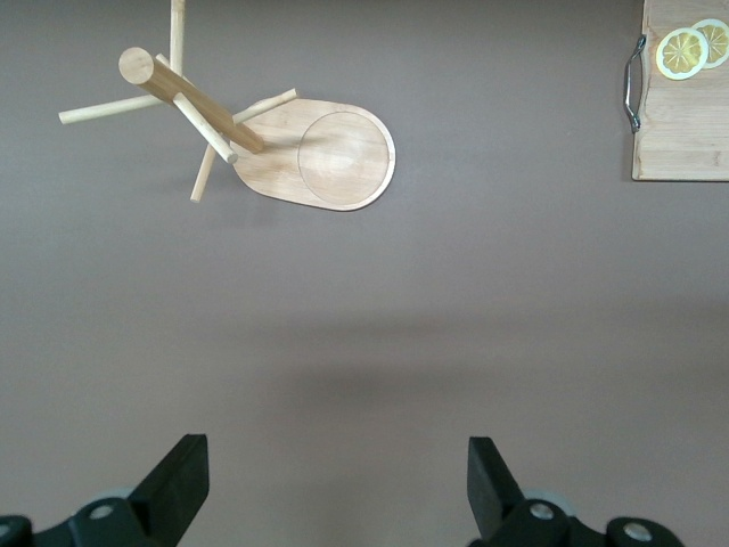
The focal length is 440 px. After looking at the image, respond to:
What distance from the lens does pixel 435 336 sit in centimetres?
60.9

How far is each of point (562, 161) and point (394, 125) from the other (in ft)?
0.74

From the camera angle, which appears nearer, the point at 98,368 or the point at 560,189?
the point at 560,189

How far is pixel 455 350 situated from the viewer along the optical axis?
0.61 m

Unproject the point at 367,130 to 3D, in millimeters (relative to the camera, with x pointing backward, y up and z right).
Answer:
(-570, 191, -1)

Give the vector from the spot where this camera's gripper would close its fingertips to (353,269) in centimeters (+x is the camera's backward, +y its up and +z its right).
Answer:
(-43.7, 7.4, -0.9)

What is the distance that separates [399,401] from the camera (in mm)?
621

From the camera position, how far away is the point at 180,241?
0.60 m

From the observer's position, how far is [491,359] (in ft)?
2.00

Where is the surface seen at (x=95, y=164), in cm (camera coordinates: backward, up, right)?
(-59.5, 15.4, -37.1)

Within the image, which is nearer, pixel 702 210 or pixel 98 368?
pixel 702 210

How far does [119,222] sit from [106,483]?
385 millimetres

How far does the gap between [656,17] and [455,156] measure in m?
0.29

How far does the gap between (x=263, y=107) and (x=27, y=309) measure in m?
0.46

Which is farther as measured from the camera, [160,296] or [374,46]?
[160,296]

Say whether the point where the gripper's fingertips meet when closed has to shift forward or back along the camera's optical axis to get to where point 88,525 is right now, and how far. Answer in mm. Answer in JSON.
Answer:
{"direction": "back", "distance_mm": 66}

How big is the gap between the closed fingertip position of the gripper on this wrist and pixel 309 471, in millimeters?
525

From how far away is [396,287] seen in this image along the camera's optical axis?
603 mm

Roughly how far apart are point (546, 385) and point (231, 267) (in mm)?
465

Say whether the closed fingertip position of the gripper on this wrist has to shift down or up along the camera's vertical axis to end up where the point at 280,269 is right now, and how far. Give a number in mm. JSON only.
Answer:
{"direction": "up", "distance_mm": 74}

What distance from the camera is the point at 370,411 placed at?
623mm

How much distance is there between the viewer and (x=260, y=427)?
631 mm

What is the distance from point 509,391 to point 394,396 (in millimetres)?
161

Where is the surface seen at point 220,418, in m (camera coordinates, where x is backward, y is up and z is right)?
(-0.631, -0.202, -0.212)

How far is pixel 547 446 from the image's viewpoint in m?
0.62
